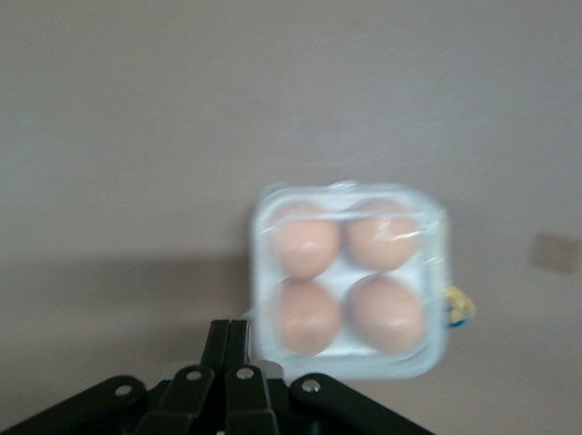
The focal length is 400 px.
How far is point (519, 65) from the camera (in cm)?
25.9
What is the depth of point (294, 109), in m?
0.262
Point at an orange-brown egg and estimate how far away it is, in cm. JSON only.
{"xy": [308, 321], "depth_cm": 20.5}
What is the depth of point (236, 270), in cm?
26.2
